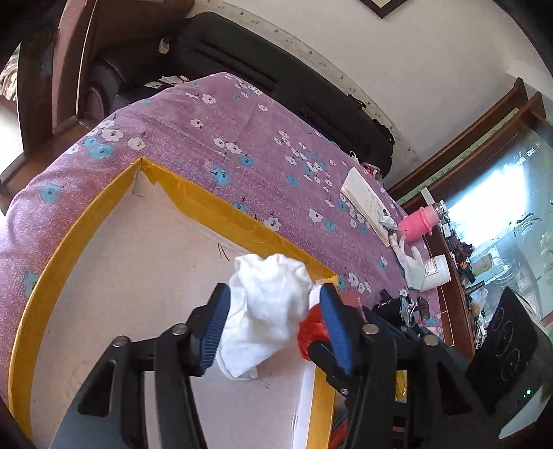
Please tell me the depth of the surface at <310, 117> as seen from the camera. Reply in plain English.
The camera sees the surface at <310, 117> at a depth of 1250 millimetres.
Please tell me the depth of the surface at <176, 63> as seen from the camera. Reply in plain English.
The camera sees the surface at <176, 63> at a depth of 887 millimetres.
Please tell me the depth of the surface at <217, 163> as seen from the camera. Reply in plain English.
The camera sees the surface at <217, 163> at a depth of 247 millimetres.
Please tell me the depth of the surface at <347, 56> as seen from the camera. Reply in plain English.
The camera sees the surface at <347, 56> at a depth of 1070 millimetres.
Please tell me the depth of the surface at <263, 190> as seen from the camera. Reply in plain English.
The camera sees the surface at <263, 190> at a depth of 277 millimetres.
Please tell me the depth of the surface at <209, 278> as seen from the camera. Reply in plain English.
The camera sees the surface at <209, 278> at a depth of 176 millimetres.
